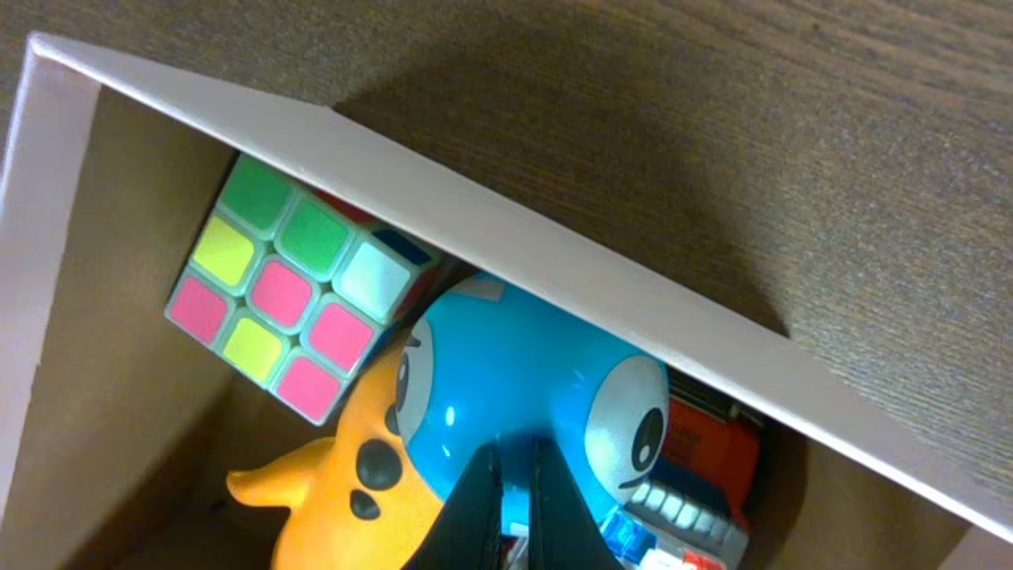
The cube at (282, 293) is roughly 0.019 m across.
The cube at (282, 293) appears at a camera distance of 0.142 m.
